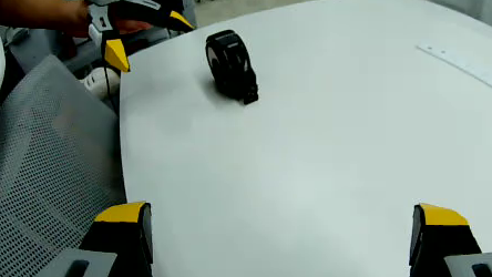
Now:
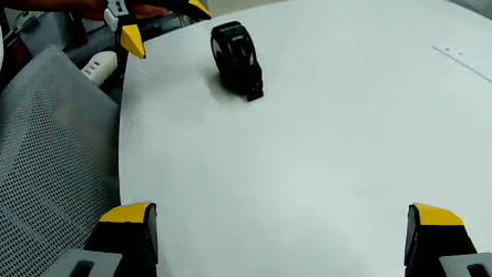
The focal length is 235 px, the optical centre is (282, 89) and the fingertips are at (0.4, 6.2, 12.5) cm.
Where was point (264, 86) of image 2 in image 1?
[259, 90]
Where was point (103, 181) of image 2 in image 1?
[106, 191]
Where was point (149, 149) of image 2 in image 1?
[147, 155]
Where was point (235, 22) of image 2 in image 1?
[229, 30]
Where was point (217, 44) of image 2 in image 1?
[213, 52]
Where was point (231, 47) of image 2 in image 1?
[226, 54]
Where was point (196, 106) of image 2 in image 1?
[193, 112]
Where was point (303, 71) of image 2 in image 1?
[294, 75]
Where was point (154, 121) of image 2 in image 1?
[151, 127]
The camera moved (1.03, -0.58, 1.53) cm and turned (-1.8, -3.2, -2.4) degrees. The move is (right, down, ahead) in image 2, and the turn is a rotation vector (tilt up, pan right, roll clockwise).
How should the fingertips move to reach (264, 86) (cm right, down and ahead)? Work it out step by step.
Same point in image 1: (259, 90)
Lens distortion: small
Corrected for the turn = (259, 90) rotated by (1.8, 3.2, 2.4) degrees = (272, 82)
Disparity in x = 272 - 264 = 8 px, too small to triangulate
Depth by eye ≈ 32.1 cm
Right of the camera = (x - centre x) * depth / focal length = (264 - 282) * 32.1 / 235 = -2.5 cm
Down from the camera = (y - centre y) * depth / focal length = (86 - 89) * 32.1 / 235 = -0.4 cm
From the fingertips = (right, down, depth) - fingertips = (-2.5, -0.4, 32.1) - (0.4, 6.2, 12.5) = (-2.9, -6.6, 19.6) cm
Between the fingers? no
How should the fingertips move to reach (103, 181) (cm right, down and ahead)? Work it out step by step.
Same point in image 1: (106, 191)
Lens distortion: too large to triangulate
Depth by eye ≈ 20.0 cm
Right of the camera ≈ -21.0 cm
Down from the camera ≈ 10.8 cm
From the fingertips = (right, down, depth) - fingertips = (-21.0, 10.8, 20.0) - (0.4, 6.2, 12.5) = (-21.4, 4.6, 7.5) cm
Between the fingers? no
